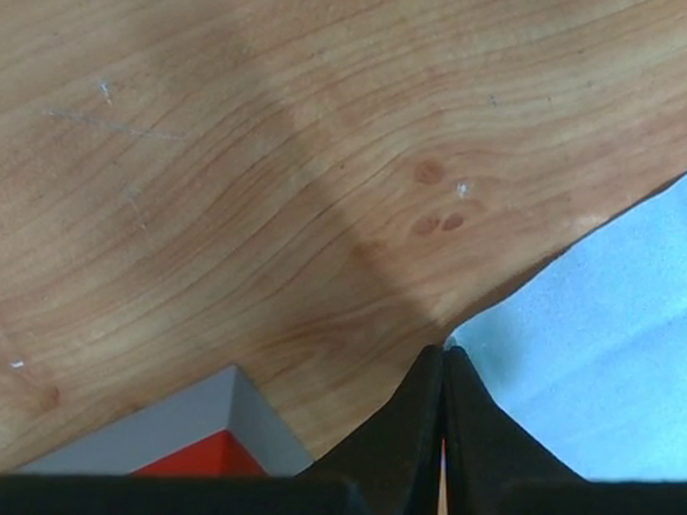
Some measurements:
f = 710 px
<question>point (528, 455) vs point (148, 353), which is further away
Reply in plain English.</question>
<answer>Out of point (528, 455) and point (148, 353), the one further from the camera is point (148, 353).</answer>
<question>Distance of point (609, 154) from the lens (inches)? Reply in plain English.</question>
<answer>Along the camera's viewing axis, point (609, 154) is 5.1 in out.</answer>
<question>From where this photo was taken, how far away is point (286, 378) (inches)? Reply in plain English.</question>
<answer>From the lens, point (286, 378) is about 5.9 in away.</answer>
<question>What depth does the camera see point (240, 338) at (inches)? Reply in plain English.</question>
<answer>Seen from the camera, point (240, 338) lies at a depth of 5.7 in.</answer>
